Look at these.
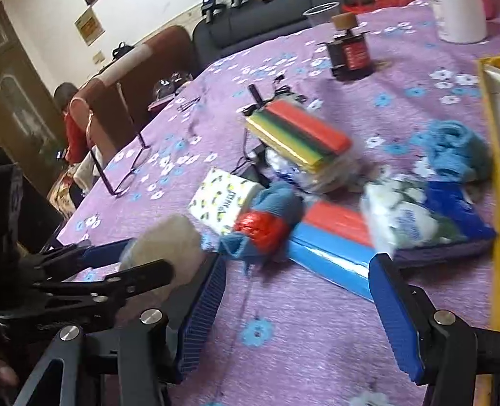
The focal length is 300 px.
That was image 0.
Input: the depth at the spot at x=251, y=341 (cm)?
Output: 18.7
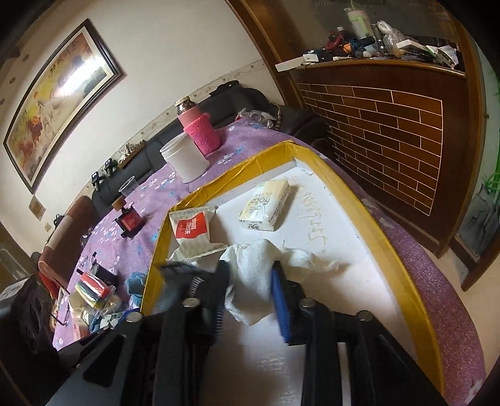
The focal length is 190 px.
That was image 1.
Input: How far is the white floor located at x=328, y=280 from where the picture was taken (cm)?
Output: 14.1
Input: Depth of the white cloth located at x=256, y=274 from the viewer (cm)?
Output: 11.8
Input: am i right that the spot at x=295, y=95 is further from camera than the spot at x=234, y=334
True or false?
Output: true
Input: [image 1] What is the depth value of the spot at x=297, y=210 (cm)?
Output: 21.3
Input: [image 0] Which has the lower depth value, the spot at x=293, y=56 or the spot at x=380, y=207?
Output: spot at x=380, y=207
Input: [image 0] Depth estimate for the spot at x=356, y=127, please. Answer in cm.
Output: 29.4
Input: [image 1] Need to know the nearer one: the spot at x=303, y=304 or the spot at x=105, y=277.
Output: spot at x=303, y=304
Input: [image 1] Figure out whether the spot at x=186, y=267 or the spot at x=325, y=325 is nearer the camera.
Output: spot at x=325, y=325
